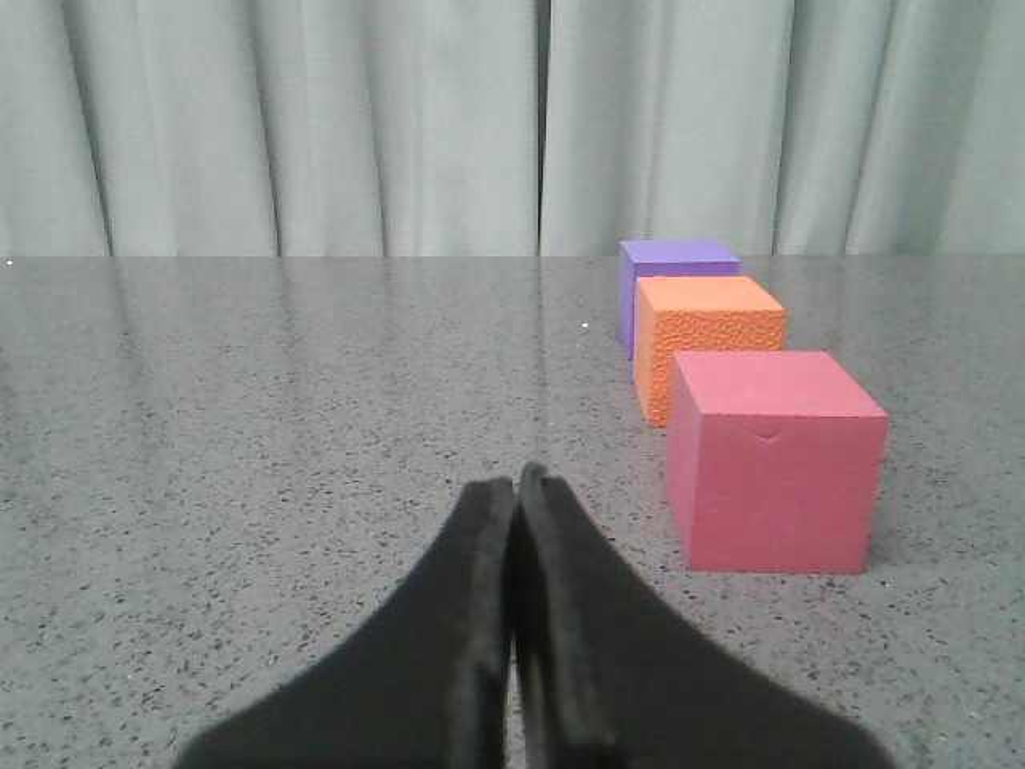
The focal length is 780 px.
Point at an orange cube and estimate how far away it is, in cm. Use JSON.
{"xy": [684, 313], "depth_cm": 36.1}
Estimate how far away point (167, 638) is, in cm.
24.5
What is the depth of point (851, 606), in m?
0.255
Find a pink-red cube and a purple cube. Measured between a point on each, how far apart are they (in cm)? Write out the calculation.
Pink-red cube: at (774, 441), depth ≈ 25.5 cm
Purple cube: at (643, 257), depth ≈ 46.2 cm
Gap across the image ≈ 8.4 cm
Depth gap = 46.2 - 25.5 = 20.7 cm
Total distance = sqrt(gap across the image^2 + depth gap^2) = sqrt(8.4^2 + 20.7^2) = 22.3 cm
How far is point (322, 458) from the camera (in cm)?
35.4
